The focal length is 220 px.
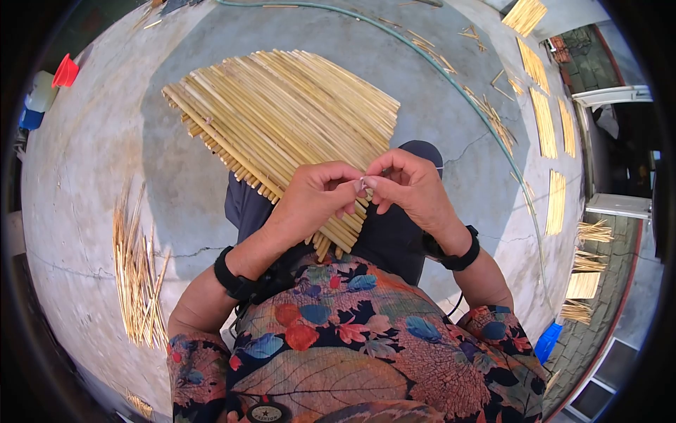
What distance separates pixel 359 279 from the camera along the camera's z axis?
0.288 meters

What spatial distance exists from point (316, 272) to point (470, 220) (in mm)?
892

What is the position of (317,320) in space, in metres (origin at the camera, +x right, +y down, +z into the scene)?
(-0.023, 0.118, 0.211)

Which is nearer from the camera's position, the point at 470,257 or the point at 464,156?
the point at 470,257

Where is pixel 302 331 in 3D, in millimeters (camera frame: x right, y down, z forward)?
(-37, 124, 194)

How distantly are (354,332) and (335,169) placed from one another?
172 millimetres

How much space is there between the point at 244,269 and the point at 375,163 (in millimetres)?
188

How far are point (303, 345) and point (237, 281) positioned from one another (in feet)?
0.342

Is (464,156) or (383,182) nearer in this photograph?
(383,182)

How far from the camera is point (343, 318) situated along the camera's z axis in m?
0.218

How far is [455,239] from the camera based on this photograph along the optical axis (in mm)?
225

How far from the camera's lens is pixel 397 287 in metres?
0.274

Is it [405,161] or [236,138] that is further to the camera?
[236,138]

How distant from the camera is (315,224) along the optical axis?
0.213 m

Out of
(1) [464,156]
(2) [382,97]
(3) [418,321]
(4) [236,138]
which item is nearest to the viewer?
(3) [418,321]

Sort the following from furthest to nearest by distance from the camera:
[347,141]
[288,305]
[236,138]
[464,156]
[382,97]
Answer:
1. [464,156]
2. [382,97]
3. [347,141]
4. [236,138]
5. [288,305]

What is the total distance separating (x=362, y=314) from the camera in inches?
8.88

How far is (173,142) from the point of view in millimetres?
660

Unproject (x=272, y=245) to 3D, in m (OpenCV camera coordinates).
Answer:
(-0.068, 0.037, 0.215)

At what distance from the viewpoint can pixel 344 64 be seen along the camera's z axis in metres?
0.735

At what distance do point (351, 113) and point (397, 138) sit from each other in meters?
0.358

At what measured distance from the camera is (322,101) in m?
0.461

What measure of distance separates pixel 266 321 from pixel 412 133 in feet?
2.733
